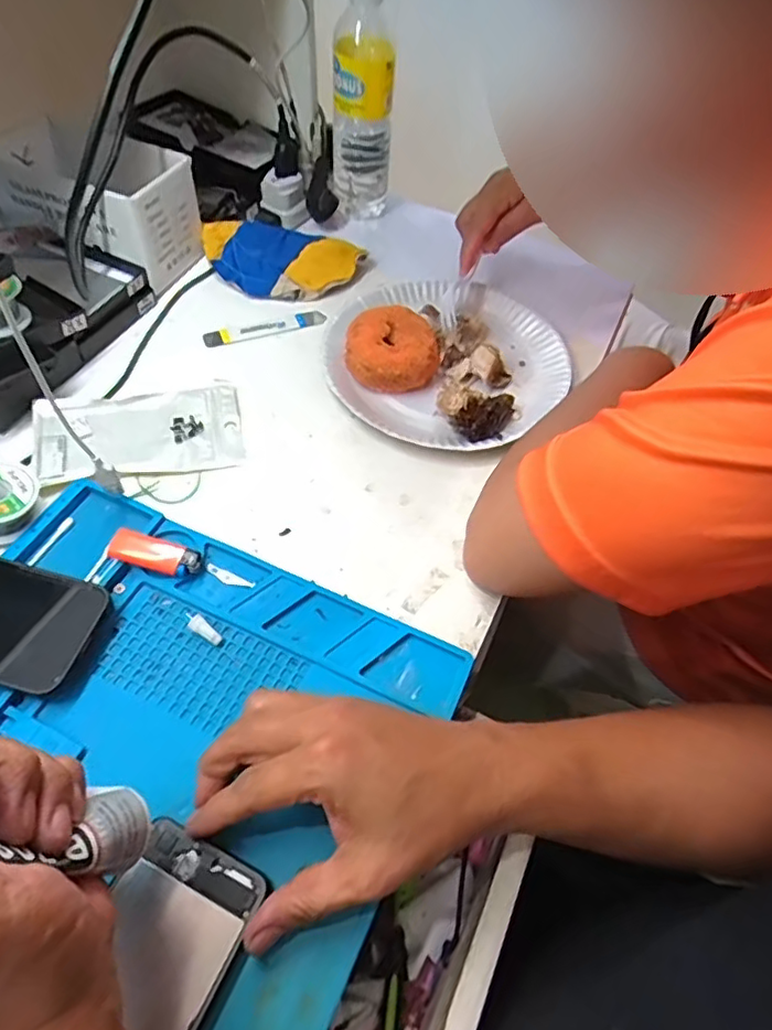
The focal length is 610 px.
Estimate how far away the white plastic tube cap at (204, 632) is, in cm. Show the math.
Opposite edges: (189, 616), (218, 646)
True size ≈ 2.6 cm
Apparent size = √((218 − 189)² + (646 − 616)²) = 42 px
Distance from the camera = focal length × true size ÷ apparent size = 610 × 2.6 ÷ 42 = 37.8 cm
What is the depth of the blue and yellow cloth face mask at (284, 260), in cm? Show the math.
Opposite edges: (201, 239), (356, 274)
True size ≈ 15.9 cm
Apparent size = √((356 − 201)² + (274 − 239)²) = 159 px
Distance from the camera = focal length × true size ÷ apparent size = 610 × 15.9 ÷ 159 = 61.0 cm
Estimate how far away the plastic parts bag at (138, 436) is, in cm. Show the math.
Opposite edges: (34, 444), (242, 425)
True size ≈ 16.6 cm
Apparent size = √((242 − 34)² + (444 − 425)²) = 209 px
Distance from the camera = focal length × true size ÷ apparent size = 610 × 16.6 ÷ 209 = 48.4 cm
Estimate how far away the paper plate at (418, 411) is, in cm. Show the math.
Opposite edges: (323, 364), (572, 364)
True size ≈ 22.0 cm
Apparent size = 572 − 323 = 249 px
Distance from the camera = focal length × true size ÷ apparent size = 610 × 22.0 ÷ 249 = 53.9 cm
